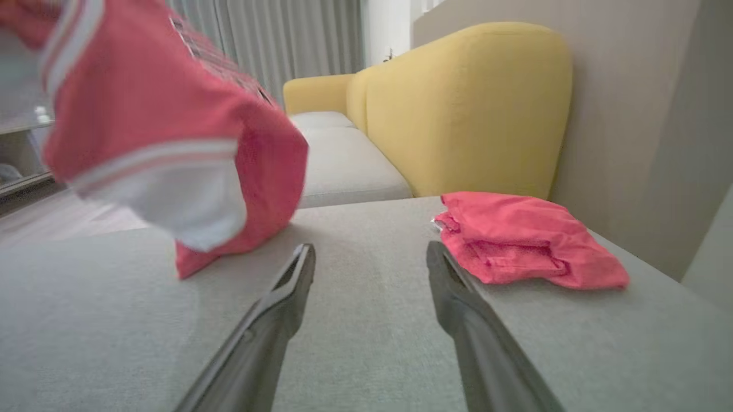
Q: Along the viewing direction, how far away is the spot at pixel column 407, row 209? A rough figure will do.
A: 455 mm, roughly.
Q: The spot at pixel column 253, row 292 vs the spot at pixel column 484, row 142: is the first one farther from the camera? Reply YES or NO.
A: NO.
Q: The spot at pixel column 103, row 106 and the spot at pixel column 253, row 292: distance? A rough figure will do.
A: roughly 189 mm
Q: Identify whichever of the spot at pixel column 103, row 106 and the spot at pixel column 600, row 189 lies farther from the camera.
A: The spot at pixel column 600, row 189 is further.
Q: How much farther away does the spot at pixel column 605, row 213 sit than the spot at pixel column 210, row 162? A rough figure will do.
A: My estimate is 377 mm.
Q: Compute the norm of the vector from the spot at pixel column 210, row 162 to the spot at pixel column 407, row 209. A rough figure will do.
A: I'd say 303 mm.
